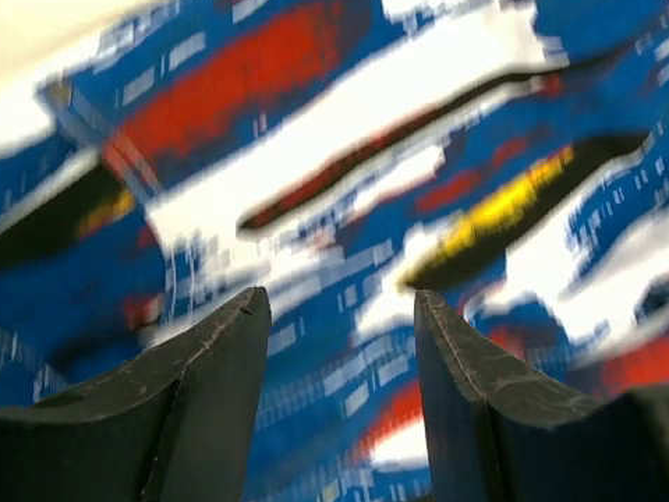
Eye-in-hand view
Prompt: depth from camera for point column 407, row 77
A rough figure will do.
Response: 9 in

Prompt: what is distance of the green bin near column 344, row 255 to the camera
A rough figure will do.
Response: not found

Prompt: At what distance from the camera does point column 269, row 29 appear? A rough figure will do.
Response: 8 in

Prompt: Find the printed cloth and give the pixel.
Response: column 481, row 155

